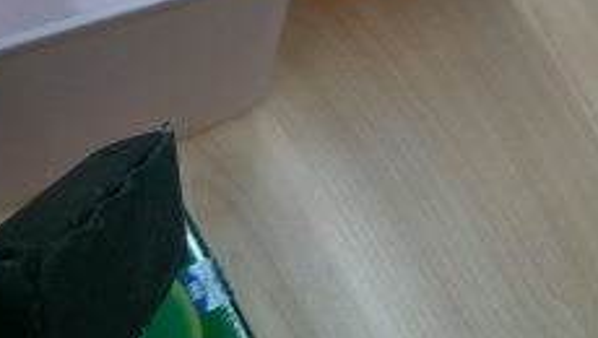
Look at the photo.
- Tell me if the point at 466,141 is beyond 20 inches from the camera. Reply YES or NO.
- NO
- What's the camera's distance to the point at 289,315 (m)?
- 0.258 metres
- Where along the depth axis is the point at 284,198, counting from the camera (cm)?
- 27.4 centimetres
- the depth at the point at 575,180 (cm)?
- 29.6 centimetres
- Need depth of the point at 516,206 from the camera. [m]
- 0.287 metres
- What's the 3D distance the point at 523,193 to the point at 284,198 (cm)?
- 12.6 centimetres
